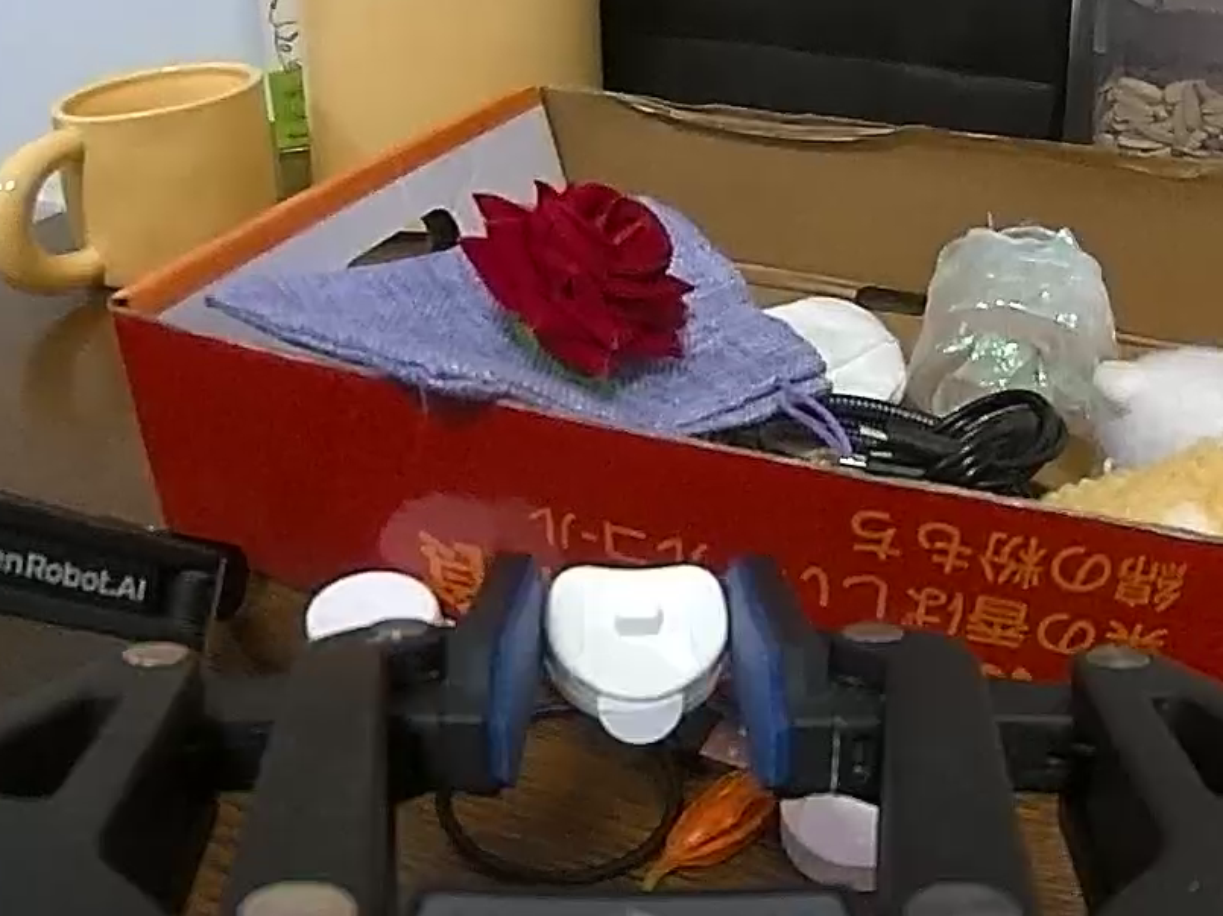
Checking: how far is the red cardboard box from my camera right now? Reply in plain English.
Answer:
Estimated at 241 mm.
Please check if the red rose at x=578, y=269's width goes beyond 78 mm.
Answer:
no
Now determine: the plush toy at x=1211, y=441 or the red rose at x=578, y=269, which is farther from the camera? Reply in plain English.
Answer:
The red rose is the farther one.
